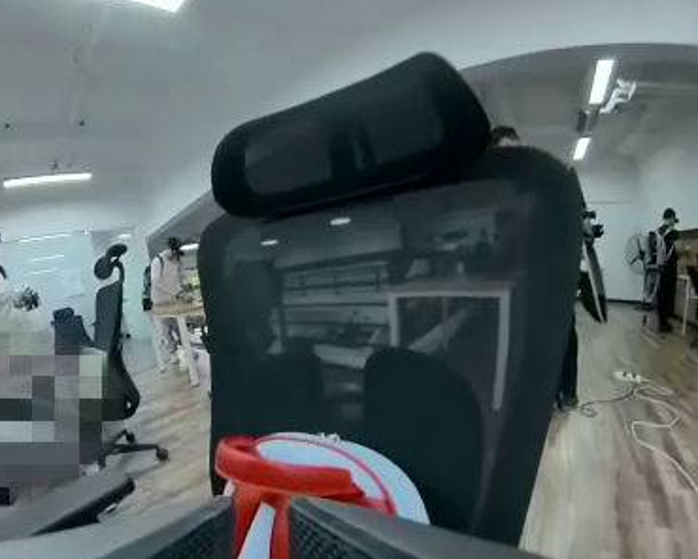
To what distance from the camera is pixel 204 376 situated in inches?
98.35

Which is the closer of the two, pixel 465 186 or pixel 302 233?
pixel 465 186

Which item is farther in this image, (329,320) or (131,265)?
(131,265)

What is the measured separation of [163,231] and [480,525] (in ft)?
18.086

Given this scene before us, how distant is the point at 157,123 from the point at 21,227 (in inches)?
108.72

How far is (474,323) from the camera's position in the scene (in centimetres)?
29.9

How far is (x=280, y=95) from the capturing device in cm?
261.2

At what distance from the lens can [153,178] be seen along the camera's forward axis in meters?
4.165

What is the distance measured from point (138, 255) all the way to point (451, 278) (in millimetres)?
5675

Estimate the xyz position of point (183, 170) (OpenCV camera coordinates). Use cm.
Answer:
(-219.9, -166.5, 362.4)

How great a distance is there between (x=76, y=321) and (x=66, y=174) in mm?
2129

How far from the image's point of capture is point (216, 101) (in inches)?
121.21

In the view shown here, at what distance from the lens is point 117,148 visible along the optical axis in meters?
3.685

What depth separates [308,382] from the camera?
35.0 cm

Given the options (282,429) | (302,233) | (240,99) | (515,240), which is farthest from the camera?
(240,99)

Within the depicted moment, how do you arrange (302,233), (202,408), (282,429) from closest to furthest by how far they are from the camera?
1. (282,429)
2. (302,233)
3. (202,408)

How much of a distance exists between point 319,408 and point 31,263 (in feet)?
17.859

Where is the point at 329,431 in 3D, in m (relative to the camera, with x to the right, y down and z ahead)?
(-0.017, 0.187, 0.324)

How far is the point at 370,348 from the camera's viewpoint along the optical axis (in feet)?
1.102

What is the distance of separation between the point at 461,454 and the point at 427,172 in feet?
1.002

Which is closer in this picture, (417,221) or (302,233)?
(417,221)

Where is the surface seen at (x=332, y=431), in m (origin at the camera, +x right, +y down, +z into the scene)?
(-0.012, 0.186, 0.323)

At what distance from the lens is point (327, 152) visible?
0.383 metres
